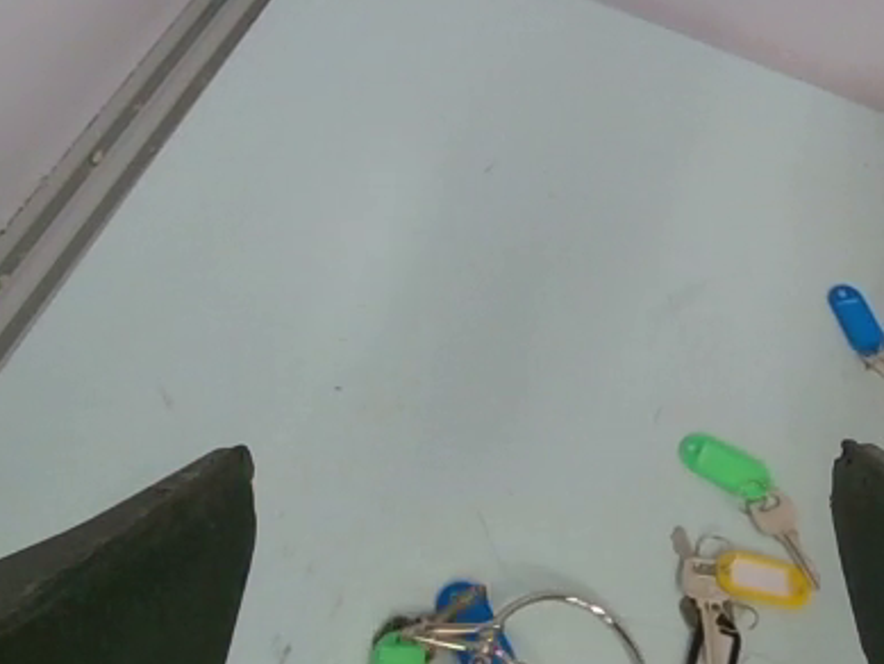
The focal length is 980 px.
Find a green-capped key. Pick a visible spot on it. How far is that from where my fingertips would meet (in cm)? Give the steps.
Where the fingertips would meet: pixel (543, 477), depth ≈ 14.9 cm
Green-capped key: pixel (719, 462), depth ≈ 49.4 cm
Ahead = object depth - fingertip depth = 49.4 - 14.9 = 34.5 cm
Right of the fingertips ≈ 8.5 cm
Down from the fingertips ≈ 3.7 cm
Straight-line distance = √(ahead² + right² + down²) = √(34.5² + 8.5² + 3.7²) = 35.7 cm
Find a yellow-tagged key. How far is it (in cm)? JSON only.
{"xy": [757, 578], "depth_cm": 46.7}
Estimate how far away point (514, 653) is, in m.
0.429
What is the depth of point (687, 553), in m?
0.469
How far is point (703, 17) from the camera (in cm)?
65.3
